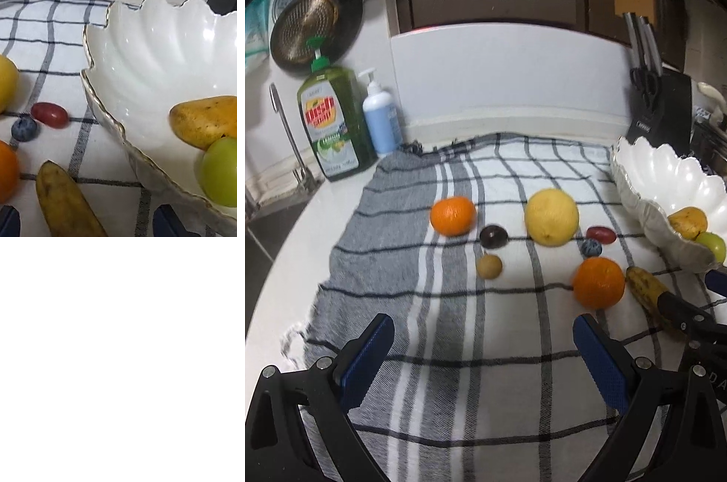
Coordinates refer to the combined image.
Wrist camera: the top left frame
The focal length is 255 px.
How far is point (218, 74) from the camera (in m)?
0.26
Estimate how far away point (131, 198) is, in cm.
17.7
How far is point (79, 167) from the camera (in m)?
0.19
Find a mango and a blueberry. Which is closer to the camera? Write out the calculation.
Mango: pixel (213, 119), depth: about 17.2 cm
Blueberry: pixel (24, 128), depth: about 19.7 cm
Comparison: 17.2 < 19.7
Closer to the camera: mango
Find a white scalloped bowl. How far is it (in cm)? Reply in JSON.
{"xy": [169, 52], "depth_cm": 26.6}
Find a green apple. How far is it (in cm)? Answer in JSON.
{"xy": [233, 172], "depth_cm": 13.7}
